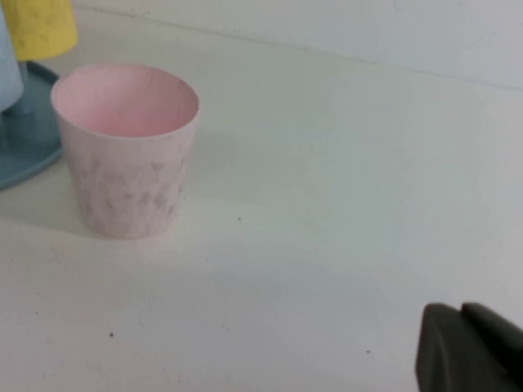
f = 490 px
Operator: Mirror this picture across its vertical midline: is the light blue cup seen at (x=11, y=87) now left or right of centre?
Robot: Right
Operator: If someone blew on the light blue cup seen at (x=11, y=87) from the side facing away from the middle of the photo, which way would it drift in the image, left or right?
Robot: Right
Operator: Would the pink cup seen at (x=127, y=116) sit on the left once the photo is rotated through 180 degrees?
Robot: No
